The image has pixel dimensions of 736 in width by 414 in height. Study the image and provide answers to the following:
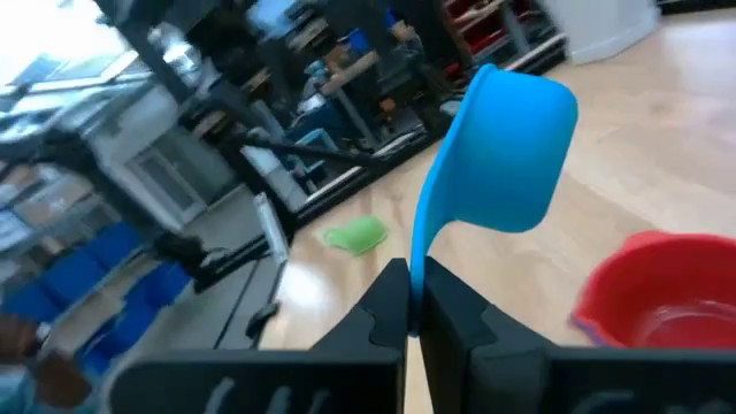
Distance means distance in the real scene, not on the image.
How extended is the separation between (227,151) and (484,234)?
1.694 ft

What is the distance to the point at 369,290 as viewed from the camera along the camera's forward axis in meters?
0.08

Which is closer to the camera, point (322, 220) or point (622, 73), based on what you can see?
point (622, 73)

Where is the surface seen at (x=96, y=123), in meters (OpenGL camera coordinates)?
(-3.264, 1.015, -4.394)

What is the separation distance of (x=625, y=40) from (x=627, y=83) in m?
0.12

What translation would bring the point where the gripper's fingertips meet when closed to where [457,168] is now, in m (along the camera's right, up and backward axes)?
(0.018, 0.032, -0.012)

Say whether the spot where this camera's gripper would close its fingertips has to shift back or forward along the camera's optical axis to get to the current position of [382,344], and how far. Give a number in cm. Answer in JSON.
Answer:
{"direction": "back", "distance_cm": 5.0}

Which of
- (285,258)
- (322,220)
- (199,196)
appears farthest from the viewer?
(199,196)

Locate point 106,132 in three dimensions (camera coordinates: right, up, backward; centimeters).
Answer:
(-320.2, 92.3, -448.3)

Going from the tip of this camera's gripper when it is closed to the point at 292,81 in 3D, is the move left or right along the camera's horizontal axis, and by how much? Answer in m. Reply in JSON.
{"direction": "left", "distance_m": 0.083}

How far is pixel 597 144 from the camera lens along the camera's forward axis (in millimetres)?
393

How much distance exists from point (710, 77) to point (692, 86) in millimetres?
16

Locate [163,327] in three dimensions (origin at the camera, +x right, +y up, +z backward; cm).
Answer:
(-199.7, -115.0, -358.5)

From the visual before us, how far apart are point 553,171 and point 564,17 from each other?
0.57 m

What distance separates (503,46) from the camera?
3325 millimetres

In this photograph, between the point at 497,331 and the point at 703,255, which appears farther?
the point at 703,255

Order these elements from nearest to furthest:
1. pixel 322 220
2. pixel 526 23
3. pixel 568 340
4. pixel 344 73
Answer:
pixel 568 340 → pixel 322 220 → pixel 344 73 → pixel 526 23

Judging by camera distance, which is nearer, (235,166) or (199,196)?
(235,166)

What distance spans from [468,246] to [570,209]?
102 millimetres

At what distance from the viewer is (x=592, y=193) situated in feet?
1.11

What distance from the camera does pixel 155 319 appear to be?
12.073 feet

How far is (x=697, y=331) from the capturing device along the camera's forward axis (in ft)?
0.61

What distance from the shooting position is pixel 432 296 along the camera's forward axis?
0.259 feet

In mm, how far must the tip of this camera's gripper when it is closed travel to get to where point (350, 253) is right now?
434

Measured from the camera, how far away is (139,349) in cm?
336.0

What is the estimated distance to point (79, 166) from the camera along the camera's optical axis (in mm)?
706

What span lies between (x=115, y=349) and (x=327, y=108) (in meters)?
2.74
